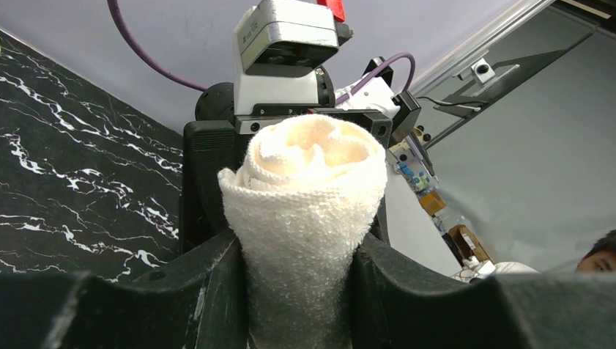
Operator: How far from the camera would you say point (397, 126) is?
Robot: 42.1 cm.
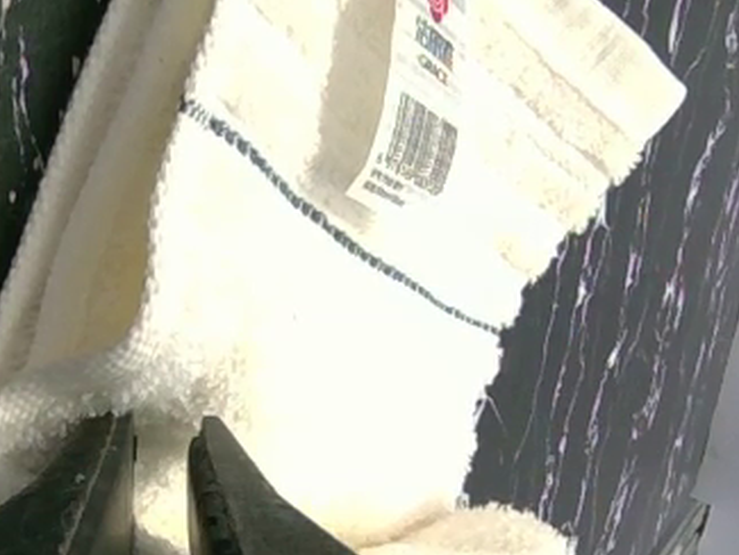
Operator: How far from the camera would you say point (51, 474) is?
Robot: 11.1 cm.
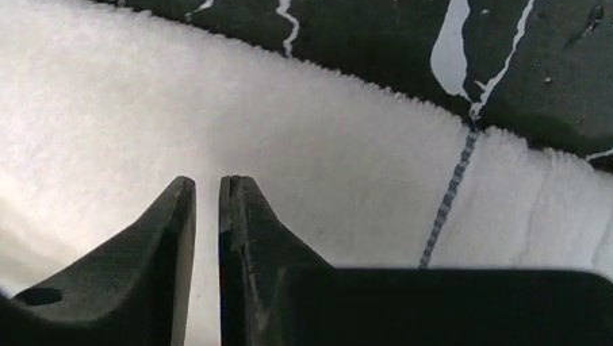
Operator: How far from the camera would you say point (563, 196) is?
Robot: 15.2 cm.
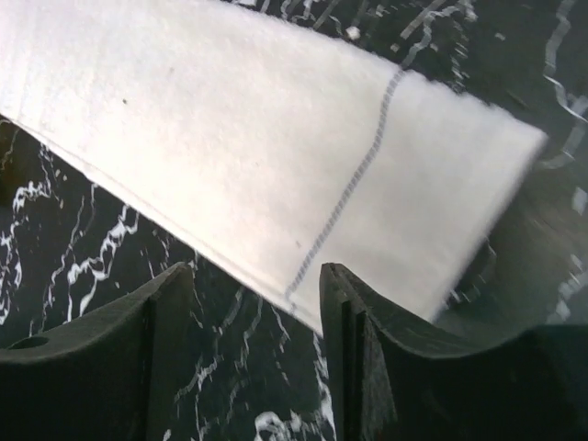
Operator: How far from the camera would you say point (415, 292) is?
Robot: 21.5 cm.
